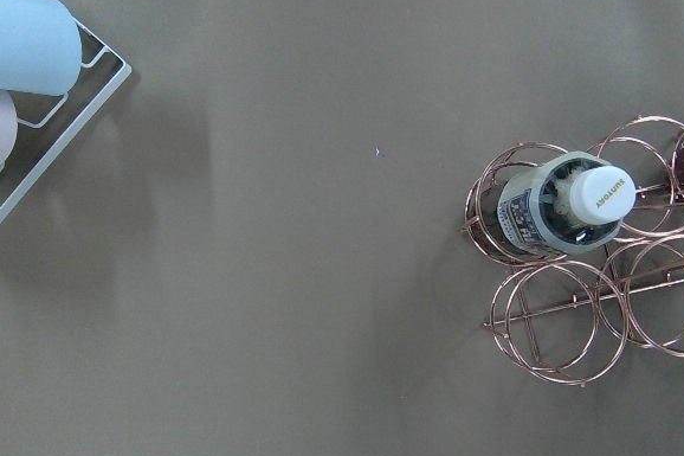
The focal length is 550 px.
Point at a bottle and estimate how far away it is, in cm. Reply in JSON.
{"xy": [563, 206], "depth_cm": 31.2}
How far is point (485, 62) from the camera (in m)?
0.51
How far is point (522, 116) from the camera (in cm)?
50.6
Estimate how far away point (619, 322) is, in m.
0.49
